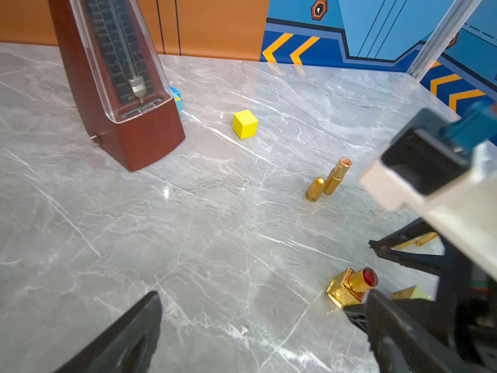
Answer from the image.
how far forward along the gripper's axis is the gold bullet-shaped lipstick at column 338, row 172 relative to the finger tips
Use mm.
198 mm along the approach axis.
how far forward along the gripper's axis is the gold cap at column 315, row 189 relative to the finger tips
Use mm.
189 mm along the approach axis.
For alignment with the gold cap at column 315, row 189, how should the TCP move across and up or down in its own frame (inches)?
Move 2.7 in to the right and 2.0 in down.
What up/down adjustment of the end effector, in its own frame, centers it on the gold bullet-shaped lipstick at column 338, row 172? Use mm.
Shift 30 mm down.
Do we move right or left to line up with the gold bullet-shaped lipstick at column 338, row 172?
Right.
